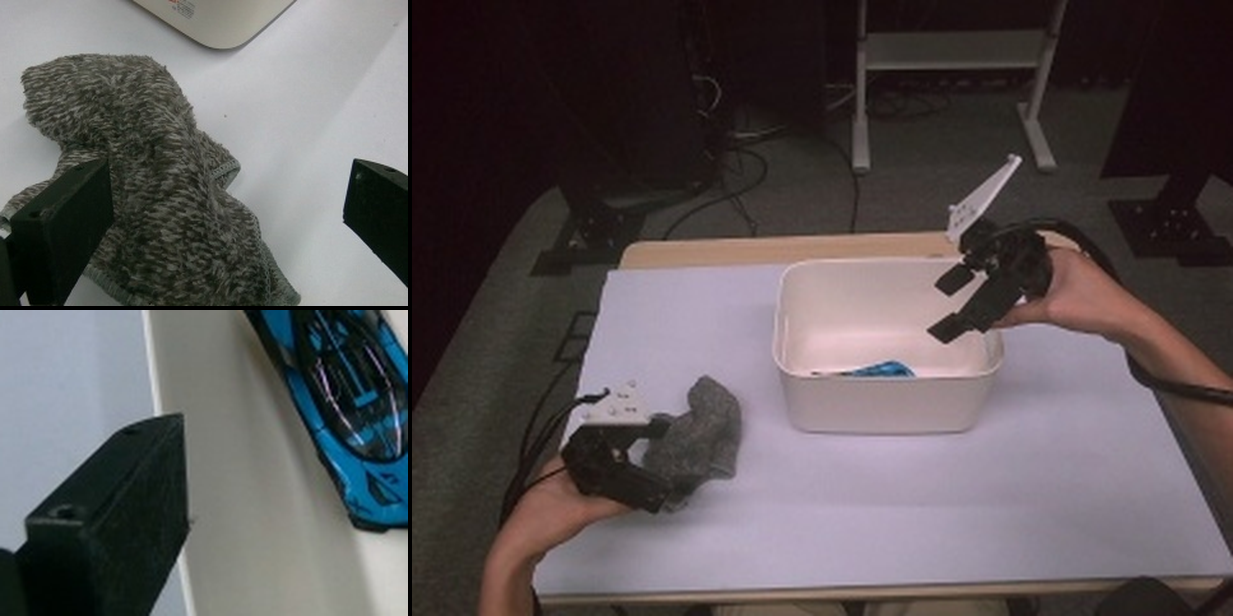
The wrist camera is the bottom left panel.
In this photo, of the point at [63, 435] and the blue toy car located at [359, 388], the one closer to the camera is the blue toy car located at [359, 388].
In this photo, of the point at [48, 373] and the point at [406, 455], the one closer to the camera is the point at [406, 455].
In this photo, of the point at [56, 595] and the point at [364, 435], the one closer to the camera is the point at [56, 595].
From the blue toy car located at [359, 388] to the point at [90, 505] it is 8.2 inches.
